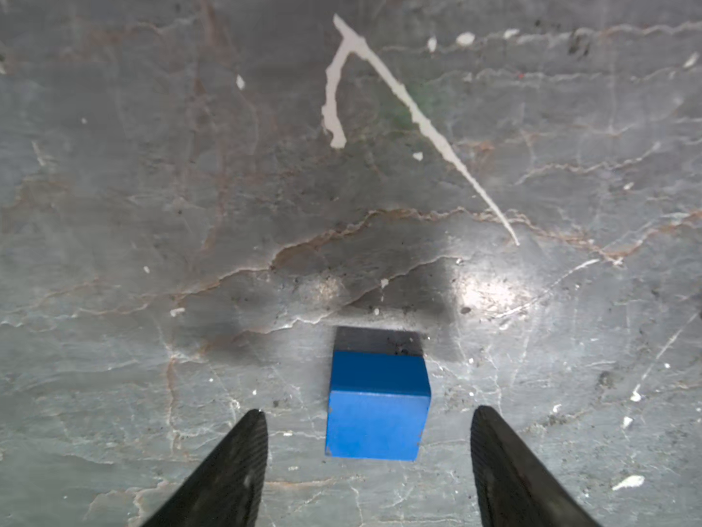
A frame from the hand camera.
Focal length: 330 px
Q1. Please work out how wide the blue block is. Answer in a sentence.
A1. A gripper closing on the blue block needs an opening of about 1.2 inches.

